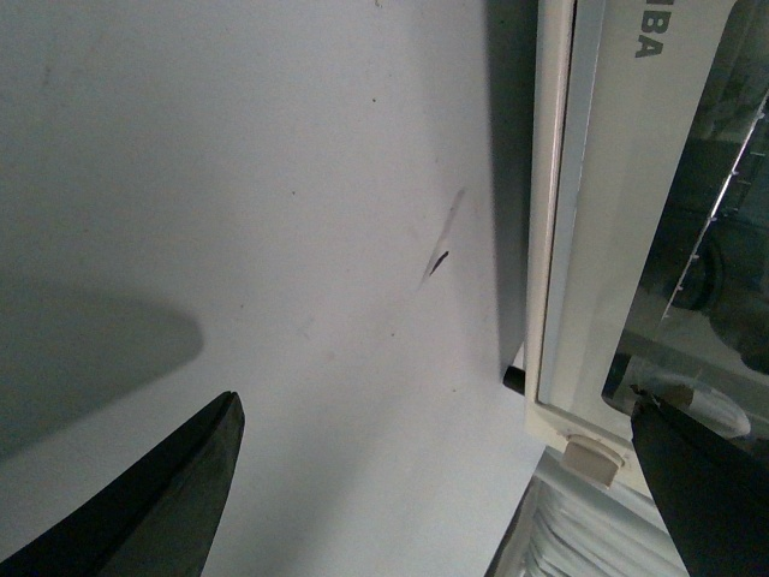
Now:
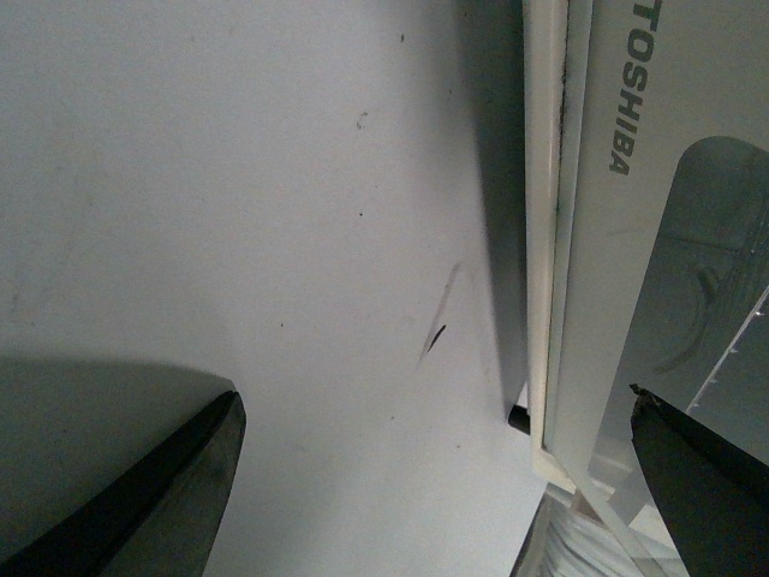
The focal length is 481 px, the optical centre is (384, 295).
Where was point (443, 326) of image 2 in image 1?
[446, 252]
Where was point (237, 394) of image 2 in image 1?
on the gripper
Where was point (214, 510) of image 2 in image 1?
on the gripper
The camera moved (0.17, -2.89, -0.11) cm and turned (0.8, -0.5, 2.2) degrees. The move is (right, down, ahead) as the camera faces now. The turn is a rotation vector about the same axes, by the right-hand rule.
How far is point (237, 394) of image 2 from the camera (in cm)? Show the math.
Match in image 1: it moves with the camera, so can't triangulate
Depth by eye ≈ 9.4 cm
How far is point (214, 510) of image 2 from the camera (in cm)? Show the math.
Match in image 1: it moves with the camera, so can't triangulate
Depth by eye ≈ 8.7 cm
